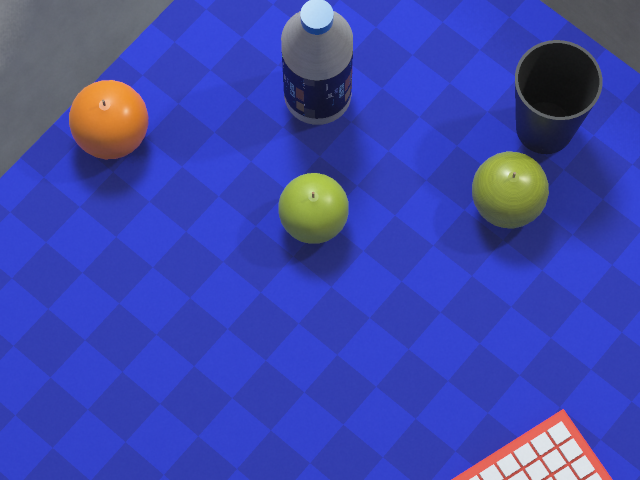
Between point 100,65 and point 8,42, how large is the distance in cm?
29.6

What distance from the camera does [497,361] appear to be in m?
1.720

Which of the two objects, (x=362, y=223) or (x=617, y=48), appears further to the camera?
(x=617, y=48)

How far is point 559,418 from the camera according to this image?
1.687 m

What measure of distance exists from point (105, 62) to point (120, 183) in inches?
31.74

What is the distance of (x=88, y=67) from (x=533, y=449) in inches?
42.56

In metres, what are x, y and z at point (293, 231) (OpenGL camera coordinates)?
(-0.025, 0.008, -1.722)

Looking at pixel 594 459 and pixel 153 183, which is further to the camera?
pixel 153 183

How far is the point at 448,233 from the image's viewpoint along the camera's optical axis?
1764 mm

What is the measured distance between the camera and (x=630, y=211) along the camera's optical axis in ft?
5.810

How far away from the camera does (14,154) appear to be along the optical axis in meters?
2.507

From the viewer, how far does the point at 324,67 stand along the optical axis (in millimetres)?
1684

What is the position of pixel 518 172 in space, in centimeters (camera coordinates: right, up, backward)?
(18.8, 6.4, -171.2)

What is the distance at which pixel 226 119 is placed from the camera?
1.805m

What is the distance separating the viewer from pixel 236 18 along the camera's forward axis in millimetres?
1842

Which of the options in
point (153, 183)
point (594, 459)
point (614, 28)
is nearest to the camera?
point (594, 459)

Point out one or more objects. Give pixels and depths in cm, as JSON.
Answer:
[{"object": "cup", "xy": [555, 93], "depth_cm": 178.8}]

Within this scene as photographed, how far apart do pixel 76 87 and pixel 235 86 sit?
2.496 ft
